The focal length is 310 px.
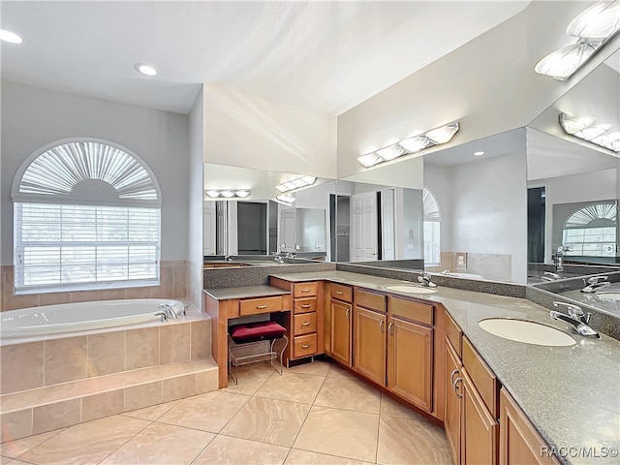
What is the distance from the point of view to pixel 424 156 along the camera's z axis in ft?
9.04

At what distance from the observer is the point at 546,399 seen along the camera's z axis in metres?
0.80

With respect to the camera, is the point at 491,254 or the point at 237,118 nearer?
the point at 491,254

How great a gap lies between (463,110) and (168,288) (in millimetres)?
3526

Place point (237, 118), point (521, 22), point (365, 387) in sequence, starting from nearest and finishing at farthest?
point (521, 22)
point (365, 387)
point (237, 118)

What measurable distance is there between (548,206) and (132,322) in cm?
312

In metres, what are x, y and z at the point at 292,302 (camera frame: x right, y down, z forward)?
(-0.17, 0.66, 2.91)

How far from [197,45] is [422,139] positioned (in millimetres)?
1990

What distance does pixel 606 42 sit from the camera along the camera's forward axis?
1.44 metres

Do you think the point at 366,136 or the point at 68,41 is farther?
the point at 366,136

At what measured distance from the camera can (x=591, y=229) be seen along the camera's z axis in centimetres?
153

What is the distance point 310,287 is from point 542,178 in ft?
6.52

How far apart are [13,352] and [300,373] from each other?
7.03ft

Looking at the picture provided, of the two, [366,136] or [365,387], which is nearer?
[365,387]

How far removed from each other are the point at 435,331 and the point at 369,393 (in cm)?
91

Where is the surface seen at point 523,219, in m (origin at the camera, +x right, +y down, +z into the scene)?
(1.39, -0.09, 2.03)

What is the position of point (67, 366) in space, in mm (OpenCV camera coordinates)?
(-1785, 987, 2291)

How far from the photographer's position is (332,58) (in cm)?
259

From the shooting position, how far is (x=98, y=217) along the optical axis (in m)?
3.46

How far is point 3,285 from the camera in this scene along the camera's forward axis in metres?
2.94

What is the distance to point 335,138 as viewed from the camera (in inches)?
152

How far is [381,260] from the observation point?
326 centimetres

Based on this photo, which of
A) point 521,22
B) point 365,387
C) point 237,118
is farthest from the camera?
point 237,118
